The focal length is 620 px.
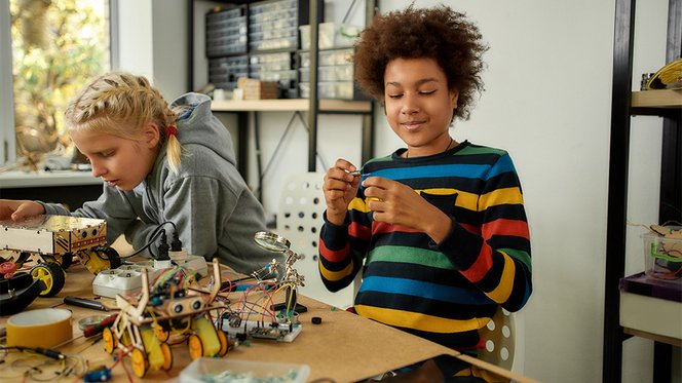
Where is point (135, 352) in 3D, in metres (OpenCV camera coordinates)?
(-0.24, 0.19, 0.72)

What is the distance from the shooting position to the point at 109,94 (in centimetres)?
137

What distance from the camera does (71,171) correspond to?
9.50 feet

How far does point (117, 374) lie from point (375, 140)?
6.40 feet

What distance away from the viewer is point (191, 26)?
3.20 m

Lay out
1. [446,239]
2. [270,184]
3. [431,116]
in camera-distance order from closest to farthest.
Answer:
[446,239]
[431,116]
[270,184]

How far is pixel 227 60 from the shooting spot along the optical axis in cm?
316

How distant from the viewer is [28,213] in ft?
4.59

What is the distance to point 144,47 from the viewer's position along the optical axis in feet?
10.3

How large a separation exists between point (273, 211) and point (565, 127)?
1678mm

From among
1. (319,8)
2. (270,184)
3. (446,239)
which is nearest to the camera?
(446,239)

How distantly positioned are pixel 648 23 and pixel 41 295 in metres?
1.59

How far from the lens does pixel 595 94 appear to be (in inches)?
70.9

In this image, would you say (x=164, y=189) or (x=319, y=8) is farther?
(x=319, y=8)

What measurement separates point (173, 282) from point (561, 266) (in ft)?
4.75

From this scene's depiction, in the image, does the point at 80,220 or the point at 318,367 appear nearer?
the point at 318,367

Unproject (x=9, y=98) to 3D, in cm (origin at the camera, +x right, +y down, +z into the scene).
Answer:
(-156, -44, 291)

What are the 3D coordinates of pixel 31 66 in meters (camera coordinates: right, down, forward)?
(-1.50, -0.61, 2.98)

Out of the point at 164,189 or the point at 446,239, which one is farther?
the point at 164,189

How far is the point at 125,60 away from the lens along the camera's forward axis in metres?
3.25

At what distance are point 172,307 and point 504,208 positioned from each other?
2.10 feet

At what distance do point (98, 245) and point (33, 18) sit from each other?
7.38 feet

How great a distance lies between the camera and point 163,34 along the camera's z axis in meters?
3.14
